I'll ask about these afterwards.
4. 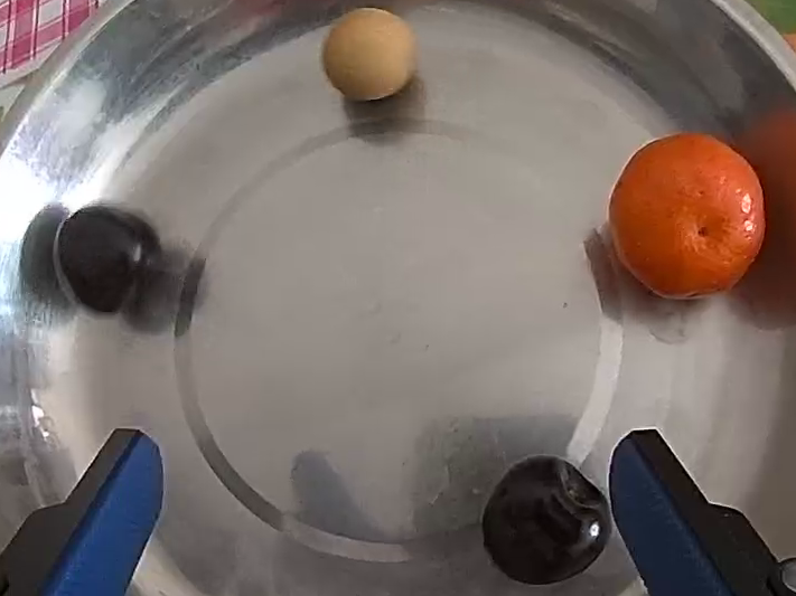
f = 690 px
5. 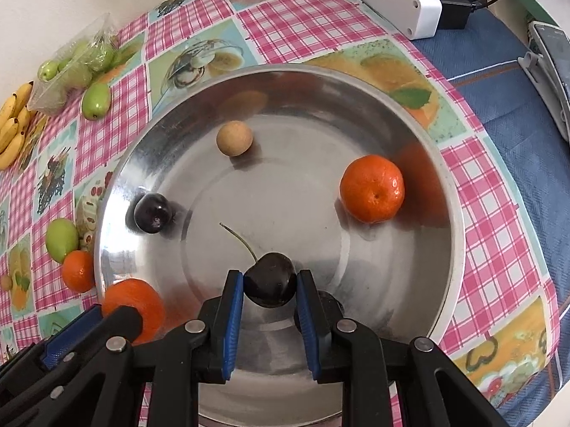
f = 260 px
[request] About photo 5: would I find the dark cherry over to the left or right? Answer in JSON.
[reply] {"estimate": "left"}
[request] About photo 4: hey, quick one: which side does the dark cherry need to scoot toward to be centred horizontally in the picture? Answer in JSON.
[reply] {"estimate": "left"}
